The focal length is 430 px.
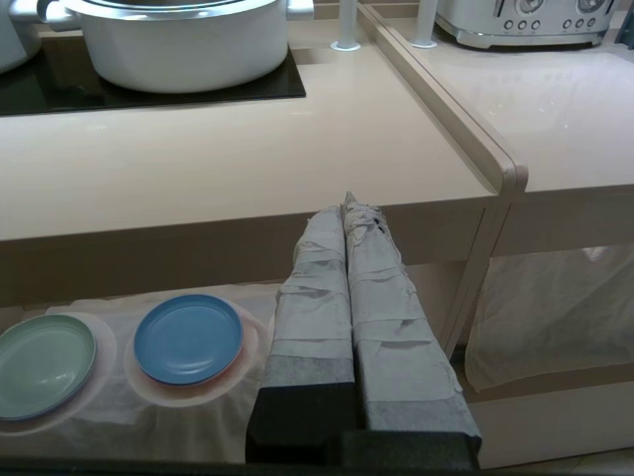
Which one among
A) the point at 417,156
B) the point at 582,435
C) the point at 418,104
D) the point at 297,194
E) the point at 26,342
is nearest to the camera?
the point at 297,194

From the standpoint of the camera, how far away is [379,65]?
0.710 metres

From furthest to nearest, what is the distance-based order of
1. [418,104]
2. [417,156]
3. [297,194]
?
[418,104]
[417,156]
[297,194]

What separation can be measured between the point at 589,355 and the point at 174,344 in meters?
0.801

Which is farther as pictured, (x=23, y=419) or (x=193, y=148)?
(x=23, y=419)

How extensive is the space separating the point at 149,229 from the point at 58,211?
0.320 feet

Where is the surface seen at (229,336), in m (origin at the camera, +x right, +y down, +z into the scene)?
(-0.163, 0.180, 0.773)

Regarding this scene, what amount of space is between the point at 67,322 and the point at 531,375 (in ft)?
2.907

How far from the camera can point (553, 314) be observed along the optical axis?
0.788 meters

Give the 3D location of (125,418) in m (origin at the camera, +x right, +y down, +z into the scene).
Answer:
(-0.315, 0.296, 0.679)

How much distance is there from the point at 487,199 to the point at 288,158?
217 mm

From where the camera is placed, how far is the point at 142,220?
1.296 feet

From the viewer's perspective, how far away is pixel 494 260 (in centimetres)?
66.8

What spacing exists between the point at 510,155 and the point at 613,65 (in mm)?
468

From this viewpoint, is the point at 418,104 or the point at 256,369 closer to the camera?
the point at 418,104

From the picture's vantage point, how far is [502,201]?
0.443 meters

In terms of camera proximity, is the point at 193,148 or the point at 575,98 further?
the point at 575,98

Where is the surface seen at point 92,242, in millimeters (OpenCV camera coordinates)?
(-210, 5, 389)

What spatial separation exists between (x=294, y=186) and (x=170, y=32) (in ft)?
0.928

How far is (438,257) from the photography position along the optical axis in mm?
484

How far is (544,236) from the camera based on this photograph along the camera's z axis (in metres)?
0.491

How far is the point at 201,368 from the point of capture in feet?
2.363

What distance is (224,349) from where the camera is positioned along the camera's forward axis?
751 mm
